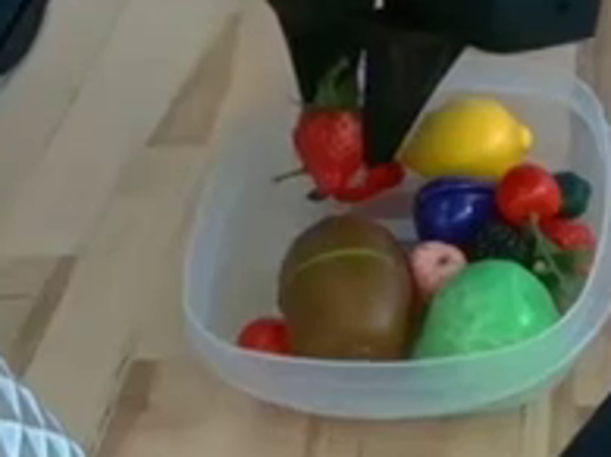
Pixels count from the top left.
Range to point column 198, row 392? Approx. 429 mm.
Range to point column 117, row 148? Approx. 542 mm.
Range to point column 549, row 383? Approx. 380 mm.
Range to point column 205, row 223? Approx. 479 mm.
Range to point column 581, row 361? Approx. 387 mm.
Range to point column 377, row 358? Approx. 386 mm.
